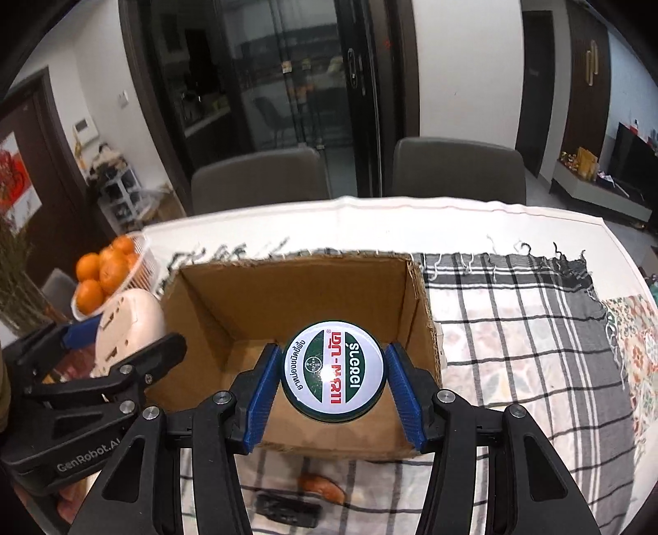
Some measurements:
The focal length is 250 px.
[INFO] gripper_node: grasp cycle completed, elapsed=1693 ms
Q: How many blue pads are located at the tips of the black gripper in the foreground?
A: There are two blue pads at the tips of the gripper.
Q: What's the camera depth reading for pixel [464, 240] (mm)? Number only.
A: 411
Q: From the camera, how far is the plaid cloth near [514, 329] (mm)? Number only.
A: 286
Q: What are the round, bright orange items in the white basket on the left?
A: They appear to be oranges or similar citrus fruit.
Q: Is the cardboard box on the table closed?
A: No, it is open.
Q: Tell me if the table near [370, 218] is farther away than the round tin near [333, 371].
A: Yes
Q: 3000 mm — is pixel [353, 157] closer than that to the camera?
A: Yes
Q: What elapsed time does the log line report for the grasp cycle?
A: The log line reports an elapsed time of 1693 ms.
